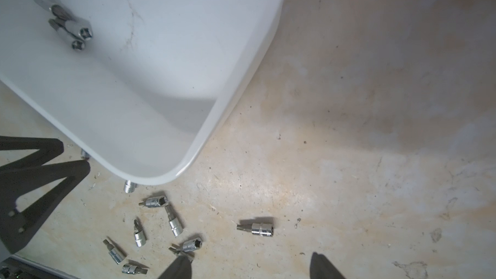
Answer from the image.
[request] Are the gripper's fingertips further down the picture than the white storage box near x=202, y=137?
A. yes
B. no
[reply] A
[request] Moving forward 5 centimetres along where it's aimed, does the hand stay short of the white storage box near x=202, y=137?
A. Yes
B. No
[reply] B
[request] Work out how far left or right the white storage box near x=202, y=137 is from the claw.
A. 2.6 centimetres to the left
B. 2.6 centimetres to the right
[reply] A
